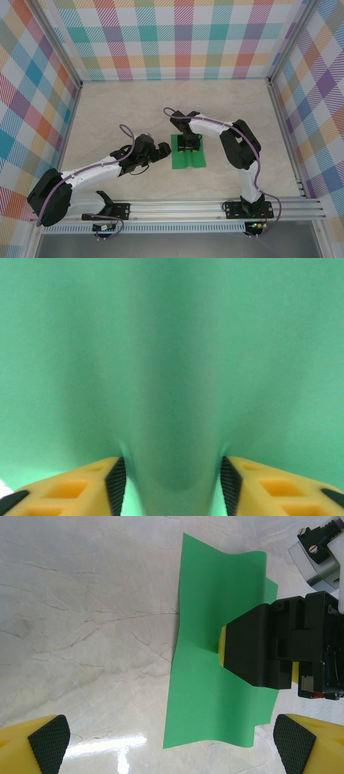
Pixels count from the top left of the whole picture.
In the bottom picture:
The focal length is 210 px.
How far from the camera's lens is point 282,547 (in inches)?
11.09

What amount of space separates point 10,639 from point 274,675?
165 mm

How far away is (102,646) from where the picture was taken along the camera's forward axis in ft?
0.48

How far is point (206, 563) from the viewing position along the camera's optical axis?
0.664 ft

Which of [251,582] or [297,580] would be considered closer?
[251,582]

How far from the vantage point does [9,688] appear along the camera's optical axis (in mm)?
118

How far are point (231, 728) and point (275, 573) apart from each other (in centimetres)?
20.4

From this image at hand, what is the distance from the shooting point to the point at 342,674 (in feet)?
0.42

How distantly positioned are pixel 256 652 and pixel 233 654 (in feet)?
0.07

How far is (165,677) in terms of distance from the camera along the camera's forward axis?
0.18m

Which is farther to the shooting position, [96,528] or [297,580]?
[297,580]

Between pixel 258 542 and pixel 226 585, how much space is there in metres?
0.08

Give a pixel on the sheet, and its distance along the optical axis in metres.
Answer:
(215, 693), 0.214 metres

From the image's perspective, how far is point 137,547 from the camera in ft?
0.53

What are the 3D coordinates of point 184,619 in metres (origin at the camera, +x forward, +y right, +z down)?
(0.189, 0.014, -0.023)

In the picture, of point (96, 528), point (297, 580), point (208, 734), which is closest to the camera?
point (96, 528)

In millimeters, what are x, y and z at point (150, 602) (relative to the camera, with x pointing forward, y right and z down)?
(169, -15, -35)

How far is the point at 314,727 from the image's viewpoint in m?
0.07
